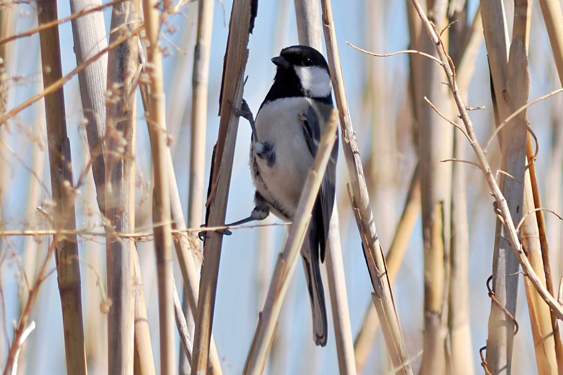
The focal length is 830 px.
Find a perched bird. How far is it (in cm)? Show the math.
Location: (294, 158)
Endpoints: (289, 47), (319, 344)
Apparent size = sqrt((319 - 289)**2 + (344 - 47)**2) = 299 px
Real size ~ 14.8 cm
Distance from the camera = focal length * real size / apparent size = 830 * 14.8 / 299 = 41.1 cm
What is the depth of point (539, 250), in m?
0.30
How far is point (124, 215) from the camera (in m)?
0.26
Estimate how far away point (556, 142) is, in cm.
39.3
